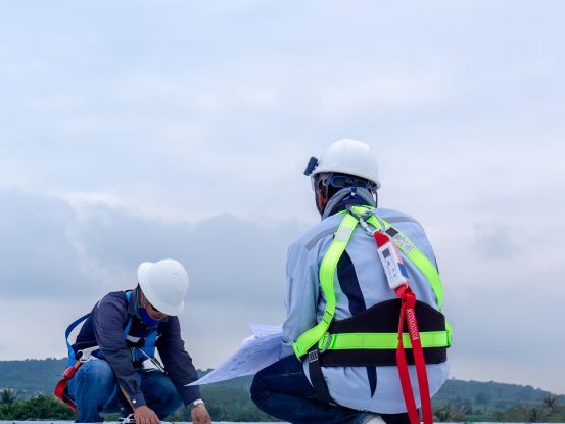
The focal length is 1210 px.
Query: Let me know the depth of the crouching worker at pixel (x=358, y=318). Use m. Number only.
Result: 4.10
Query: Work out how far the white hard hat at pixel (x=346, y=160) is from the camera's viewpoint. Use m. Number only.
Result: 4.54
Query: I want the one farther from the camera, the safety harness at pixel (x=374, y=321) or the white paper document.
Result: white paper document
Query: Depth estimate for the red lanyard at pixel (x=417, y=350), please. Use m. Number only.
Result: 4.02
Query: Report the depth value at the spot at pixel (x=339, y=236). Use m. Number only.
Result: 4.19
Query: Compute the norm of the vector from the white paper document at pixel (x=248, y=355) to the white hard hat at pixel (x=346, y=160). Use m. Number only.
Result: 0.84
